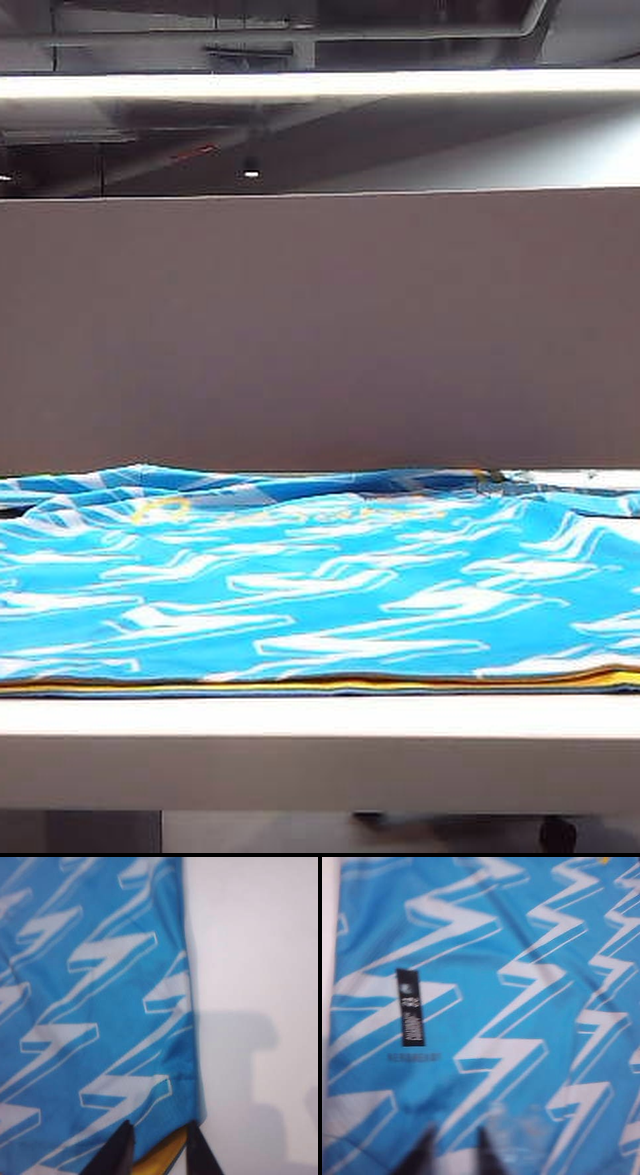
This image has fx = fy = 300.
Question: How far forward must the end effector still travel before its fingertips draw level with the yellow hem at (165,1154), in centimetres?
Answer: 6.4cm.

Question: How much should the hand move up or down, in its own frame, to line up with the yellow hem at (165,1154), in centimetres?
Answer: Down by 10.7cm.

